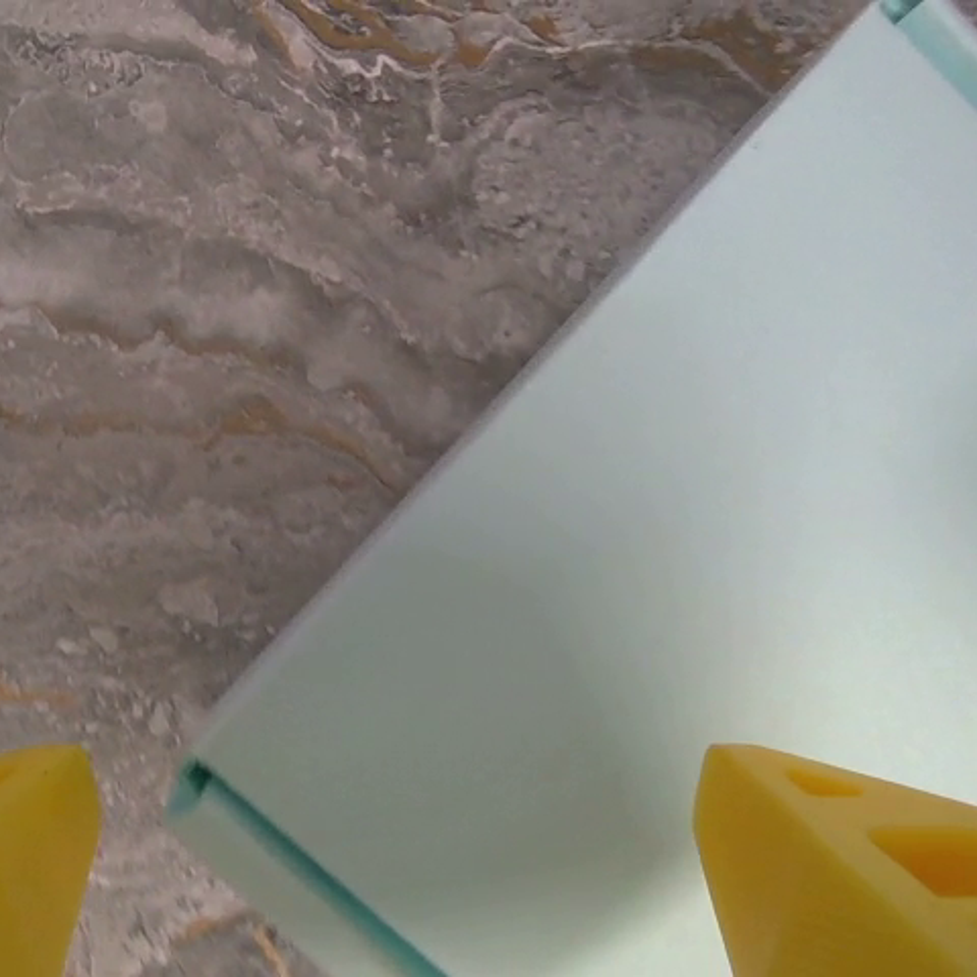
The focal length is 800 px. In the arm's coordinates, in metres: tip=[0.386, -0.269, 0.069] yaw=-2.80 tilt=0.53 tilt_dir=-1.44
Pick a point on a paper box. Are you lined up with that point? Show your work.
Paper box: pixel (680, 528)
Going straight down, the gripper lands at: (391, 779)
Offset right in the image ~ 0.040 m
Offset up in the image ~ 0.031 m
Image right, in the arm's axes = (cos(yaw), sin(yaw)) = (cos(-2.80), sin(-2.80)) = (-0.942, -0.335)
Image up, in the arm's axes = (-sin(yaw), cos(yaw)) = (0.335, -0.942)
Move = offset right * image right + offset up * image up = 0.040 * (-0.942, -0.335) + 0.031 * (0.335, -0.942) = (-0.027, -0.043) m
New position = tip + move = (0.386, -0.269) + (-0.027, -0.043) = (0.359, -0.312) m
Length of the move = sqrt((-0.027)**2 + (-0.043)**2) = 0.051 m
Lined up (within 0.02 m)? 0.051 >= 0.02, so no
